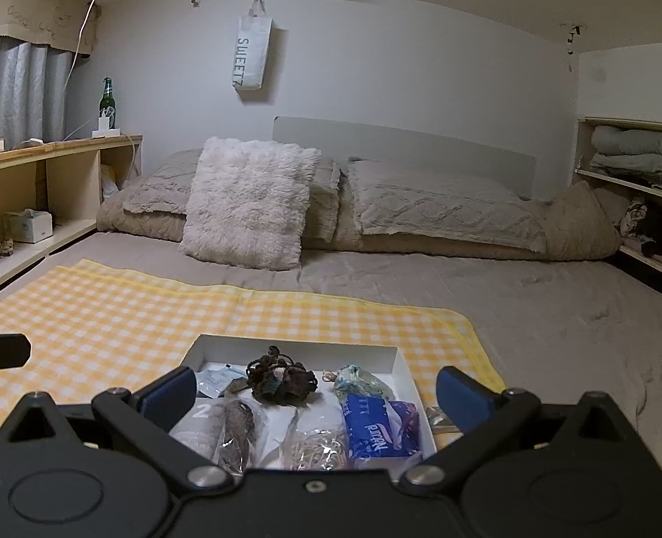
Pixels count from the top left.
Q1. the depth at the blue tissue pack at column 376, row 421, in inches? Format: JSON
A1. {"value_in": 14.7}

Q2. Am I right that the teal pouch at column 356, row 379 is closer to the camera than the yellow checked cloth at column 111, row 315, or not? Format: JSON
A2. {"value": true}

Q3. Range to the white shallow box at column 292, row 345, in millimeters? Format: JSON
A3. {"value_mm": 562}

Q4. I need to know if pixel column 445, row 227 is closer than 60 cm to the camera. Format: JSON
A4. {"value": false}

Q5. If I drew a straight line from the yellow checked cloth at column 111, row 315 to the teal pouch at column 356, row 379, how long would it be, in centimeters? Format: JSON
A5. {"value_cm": 49.9}

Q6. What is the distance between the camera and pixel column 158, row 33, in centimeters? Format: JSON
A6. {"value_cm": 118.1}

